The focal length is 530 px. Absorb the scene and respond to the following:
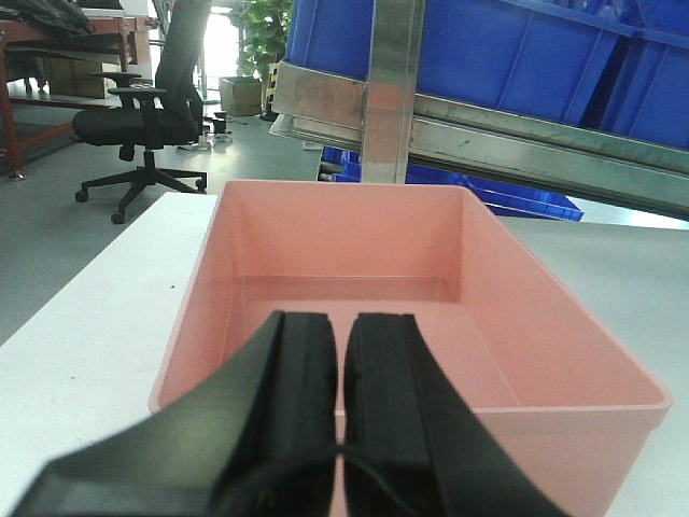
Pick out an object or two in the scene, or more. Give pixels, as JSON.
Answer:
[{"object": "salmon-pink round-cornered plastic tub", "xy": [430, 334]}]

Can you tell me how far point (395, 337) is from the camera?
0.099 m

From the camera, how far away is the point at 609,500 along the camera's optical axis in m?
0.284

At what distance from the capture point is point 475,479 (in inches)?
2.48

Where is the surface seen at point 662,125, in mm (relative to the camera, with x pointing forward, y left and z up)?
(794, -490, 162)

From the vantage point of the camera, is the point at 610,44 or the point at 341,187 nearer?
the point at 341,187

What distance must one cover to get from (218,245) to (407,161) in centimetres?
41.2

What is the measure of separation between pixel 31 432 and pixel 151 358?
9.5cm

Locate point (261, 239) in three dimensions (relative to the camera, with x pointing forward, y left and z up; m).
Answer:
(0.535, 0.072, -0.005)

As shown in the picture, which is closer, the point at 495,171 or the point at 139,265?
the point at 139,265

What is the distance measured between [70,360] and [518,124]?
646 mm

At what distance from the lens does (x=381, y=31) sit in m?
0.711

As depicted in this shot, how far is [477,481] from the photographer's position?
0.063 meters

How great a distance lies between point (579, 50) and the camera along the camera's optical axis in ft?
2.487

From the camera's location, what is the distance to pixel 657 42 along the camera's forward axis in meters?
0.741

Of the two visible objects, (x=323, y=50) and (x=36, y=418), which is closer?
(x=36, y=418)

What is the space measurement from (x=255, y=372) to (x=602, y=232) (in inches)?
29.14

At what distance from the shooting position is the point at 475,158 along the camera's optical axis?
0.820 m
